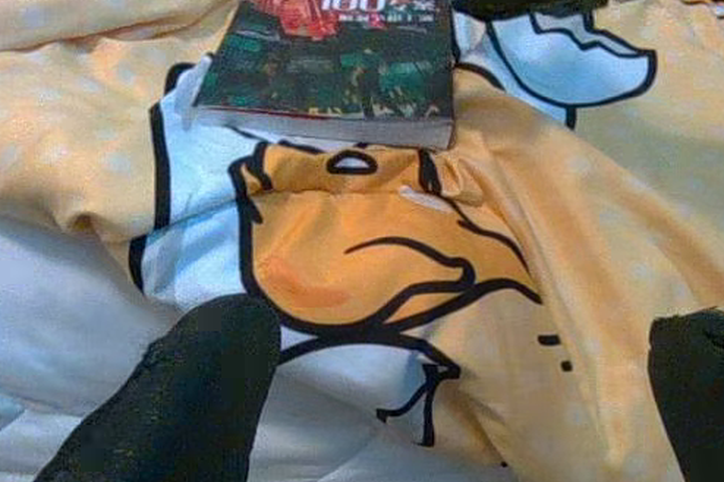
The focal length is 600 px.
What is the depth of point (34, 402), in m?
0.29
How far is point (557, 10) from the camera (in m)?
0.28
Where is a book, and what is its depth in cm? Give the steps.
Pixel: (339, 56)
Edge pixels: (224, 37), (451, 57)
Span in the image = √((451 − 224)² + (57 − 37)²) = 228 px
Physical span ≈ 12.5 cm
Distance from the camera = focal length × physical span / span in the image = 600 × 12.5 / 228 = 32.9 cm
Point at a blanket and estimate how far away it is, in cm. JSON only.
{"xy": [664, 153], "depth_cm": 35.0}
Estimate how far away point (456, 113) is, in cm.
32.6
